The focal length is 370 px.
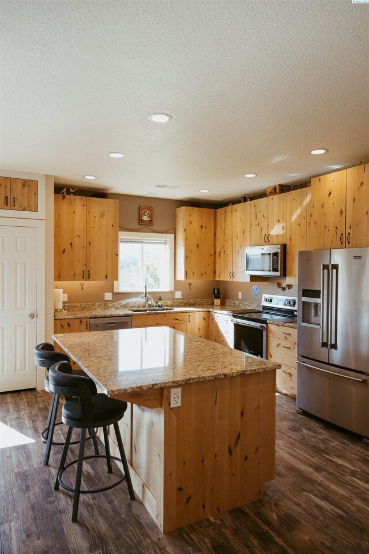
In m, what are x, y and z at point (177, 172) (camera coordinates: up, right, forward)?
(1.23, -0.08, 4.38)

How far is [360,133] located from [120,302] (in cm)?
397

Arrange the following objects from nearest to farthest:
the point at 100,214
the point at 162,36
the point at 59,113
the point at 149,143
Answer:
the point at 162,36 < the point at 59,113 < the point at 149,143 < the point at 100,214

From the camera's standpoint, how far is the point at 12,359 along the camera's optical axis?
14.6 ft

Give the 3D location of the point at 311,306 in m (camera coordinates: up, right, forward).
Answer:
(-0.30, 1.30, 3.80)

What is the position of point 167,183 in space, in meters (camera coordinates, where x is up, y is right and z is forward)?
(1.25, -0.23, 5.00)

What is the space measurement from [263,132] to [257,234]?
228cm

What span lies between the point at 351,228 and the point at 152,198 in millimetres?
3409

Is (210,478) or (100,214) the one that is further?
(100,214)

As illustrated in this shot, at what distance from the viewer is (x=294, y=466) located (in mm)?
2852

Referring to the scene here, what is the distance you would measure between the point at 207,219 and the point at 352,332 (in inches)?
133

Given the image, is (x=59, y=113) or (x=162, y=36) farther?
(x=59, y=113)

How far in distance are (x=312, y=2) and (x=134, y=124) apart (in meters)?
1.65

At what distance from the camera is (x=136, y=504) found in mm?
2346

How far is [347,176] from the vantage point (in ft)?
11.7

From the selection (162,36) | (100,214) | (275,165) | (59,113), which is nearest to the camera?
(162,36)

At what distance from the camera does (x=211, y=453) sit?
2234 millimetres

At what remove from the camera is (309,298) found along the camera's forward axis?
380 cm

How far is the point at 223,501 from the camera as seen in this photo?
229 centimetres

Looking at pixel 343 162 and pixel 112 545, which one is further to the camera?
pixel 343 162

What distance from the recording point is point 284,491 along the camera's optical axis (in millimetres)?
2508

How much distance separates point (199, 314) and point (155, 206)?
1.89 meters

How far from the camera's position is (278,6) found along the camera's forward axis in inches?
62.6
